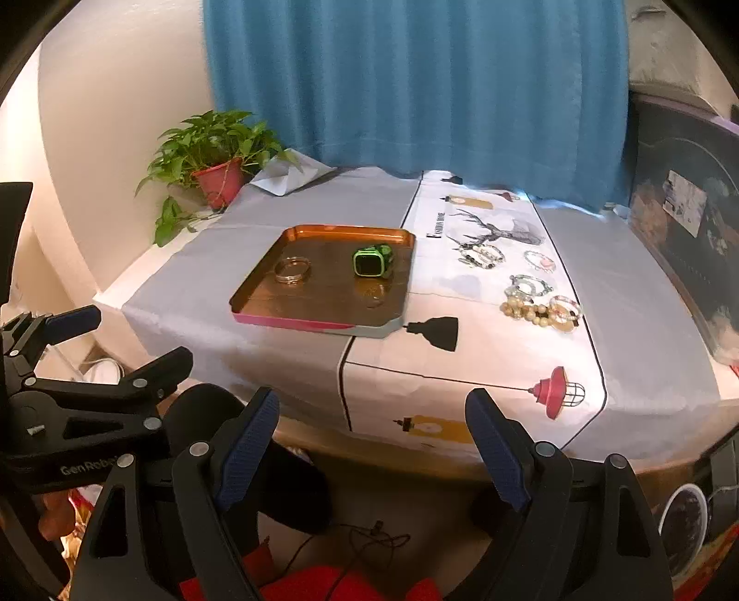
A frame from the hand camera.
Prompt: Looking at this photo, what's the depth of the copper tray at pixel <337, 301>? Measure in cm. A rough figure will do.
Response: 39 centimetres

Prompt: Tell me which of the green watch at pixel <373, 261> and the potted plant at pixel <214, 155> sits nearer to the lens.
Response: the green watch

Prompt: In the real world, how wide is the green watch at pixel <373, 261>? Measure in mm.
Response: 59 millimetres

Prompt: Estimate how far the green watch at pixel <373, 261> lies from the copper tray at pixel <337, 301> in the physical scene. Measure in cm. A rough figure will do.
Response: 8 centimetres

